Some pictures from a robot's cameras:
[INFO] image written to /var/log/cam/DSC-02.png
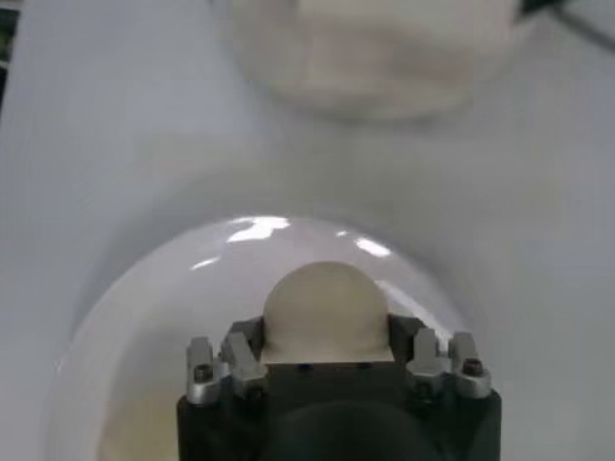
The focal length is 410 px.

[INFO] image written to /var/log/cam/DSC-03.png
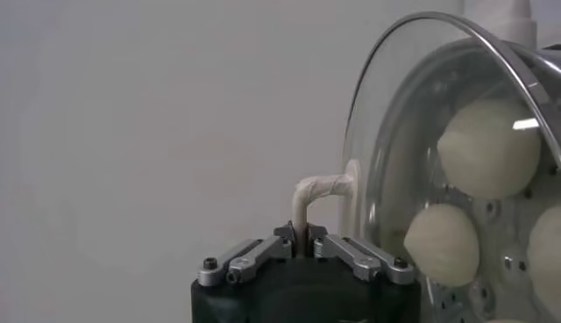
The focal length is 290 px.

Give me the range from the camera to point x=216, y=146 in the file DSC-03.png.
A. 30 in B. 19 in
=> B
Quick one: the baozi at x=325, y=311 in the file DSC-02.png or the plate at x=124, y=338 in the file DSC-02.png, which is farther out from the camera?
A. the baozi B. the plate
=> B
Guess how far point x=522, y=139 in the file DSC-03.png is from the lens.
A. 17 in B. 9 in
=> B
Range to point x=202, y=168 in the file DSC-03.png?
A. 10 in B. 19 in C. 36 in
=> B
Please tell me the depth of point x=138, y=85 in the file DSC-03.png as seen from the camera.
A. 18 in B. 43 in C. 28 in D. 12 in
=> A
